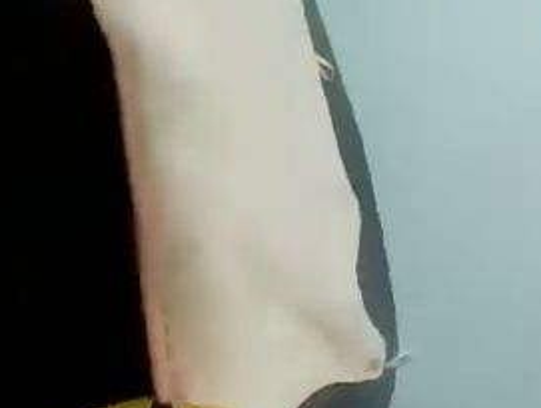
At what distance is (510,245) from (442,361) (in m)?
0.221

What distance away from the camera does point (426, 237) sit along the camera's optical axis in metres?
0.682

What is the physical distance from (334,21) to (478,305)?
571 mm

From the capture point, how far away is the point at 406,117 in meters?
0.707

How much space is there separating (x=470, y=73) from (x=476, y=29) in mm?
88

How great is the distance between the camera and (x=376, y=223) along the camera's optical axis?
656mm

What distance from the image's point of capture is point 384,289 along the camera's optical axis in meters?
0.612

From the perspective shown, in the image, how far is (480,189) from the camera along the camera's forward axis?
65.0 cm

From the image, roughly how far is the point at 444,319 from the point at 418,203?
0.651ft

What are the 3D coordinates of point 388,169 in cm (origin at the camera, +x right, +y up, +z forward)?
(20.7, 6.0, 71.5)

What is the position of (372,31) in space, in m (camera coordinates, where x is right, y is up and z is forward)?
(0.204, 0.318, 0.735)

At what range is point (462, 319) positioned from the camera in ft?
2.115

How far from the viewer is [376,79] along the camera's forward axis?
72.9 cm

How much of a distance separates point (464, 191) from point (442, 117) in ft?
0.423

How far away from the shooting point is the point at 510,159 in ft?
2.072

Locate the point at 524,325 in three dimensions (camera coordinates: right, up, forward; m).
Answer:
(0.439, -0.192, 0.599)

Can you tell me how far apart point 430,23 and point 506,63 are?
15.7 centimetres

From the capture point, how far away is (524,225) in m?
0.616
